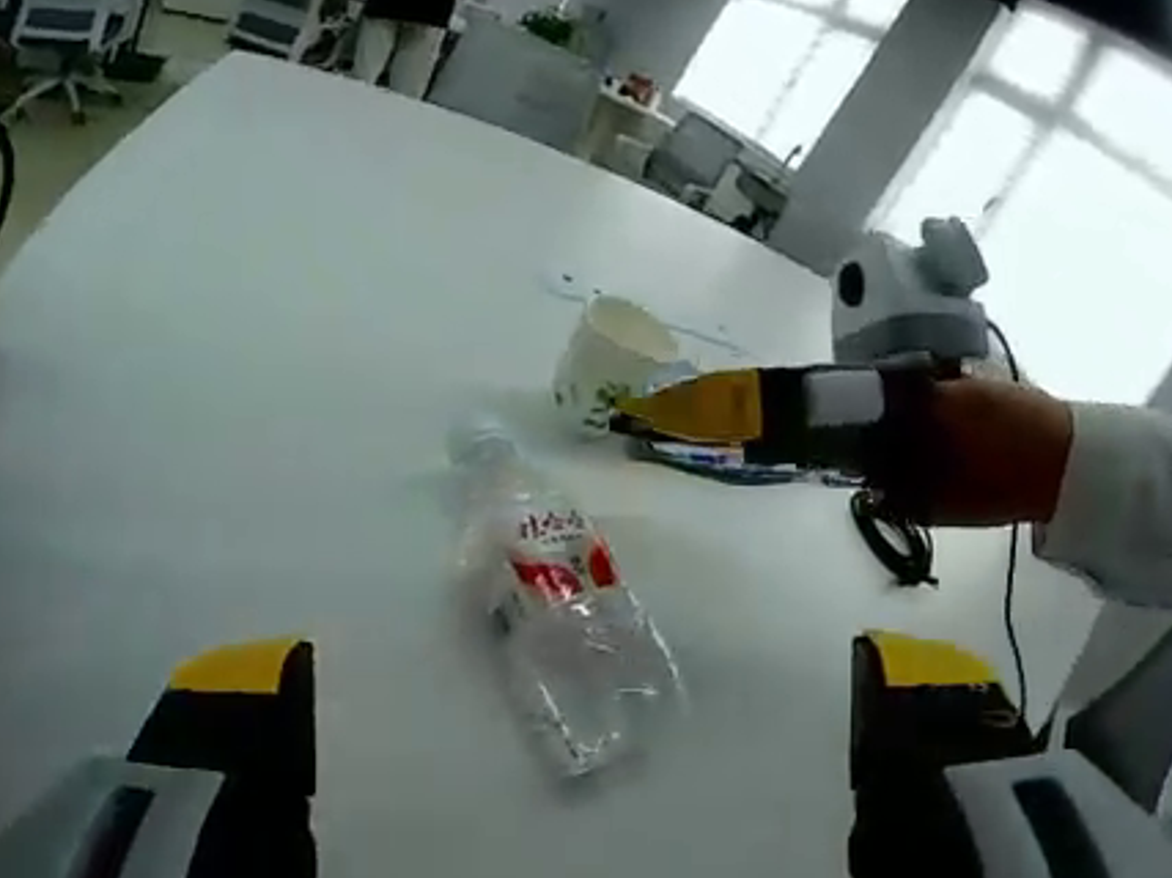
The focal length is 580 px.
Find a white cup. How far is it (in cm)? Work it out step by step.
Location: (624, 344)
Edge pixels: (559, 406), (650, 315)
Apparent size = √((650 - 559)² + (406 - 315)²) = 129 px
True size ≈ 8.8 cm
Distance from the camera = focal length · true size / apparent size = 580 · 8.8 / 129 = 39.6 cm
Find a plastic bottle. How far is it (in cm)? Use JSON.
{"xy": [586, 659], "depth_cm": 21.1}
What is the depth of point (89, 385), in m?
0.21
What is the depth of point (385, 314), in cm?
38.6
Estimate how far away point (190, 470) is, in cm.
21.9
